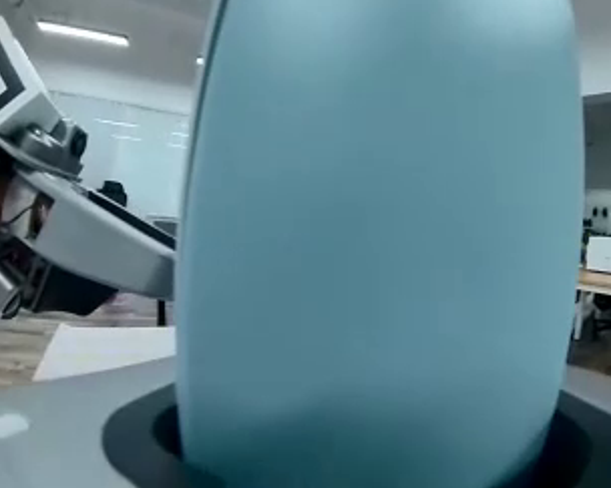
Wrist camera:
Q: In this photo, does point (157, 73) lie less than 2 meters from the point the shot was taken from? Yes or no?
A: No
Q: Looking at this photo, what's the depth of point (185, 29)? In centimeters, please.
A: The camera is 399 centimeters from point (185, 29).
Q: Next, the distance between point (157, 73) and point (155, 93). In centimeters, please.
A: Looks like 34 centimeters.
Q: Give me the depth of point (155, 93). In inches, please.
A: It's 177 inches away.
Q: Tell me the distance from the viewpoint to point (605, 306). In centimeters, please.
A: Approximately 206 centimeters.
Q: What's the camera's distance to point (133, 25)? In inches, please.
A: Roughly 153 inches.
